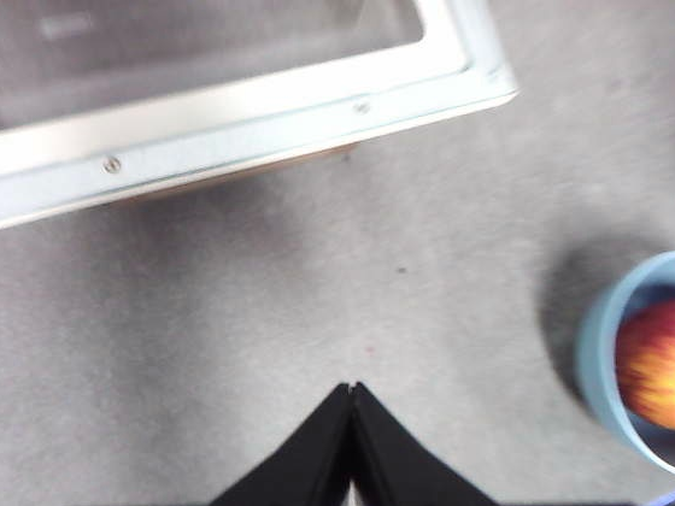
Q: how far to the apple located at x=671, y=346 from the fingertips
Answer in a sentence.
A: It's 21.6cm.
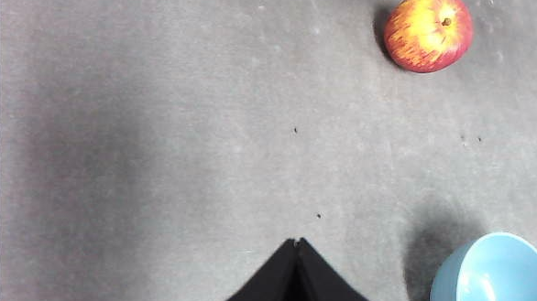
Q: how far to the blue bowl located at x=497, y=284 from the fingertips
Answer in a sentence.
A: It's 30.9cm.
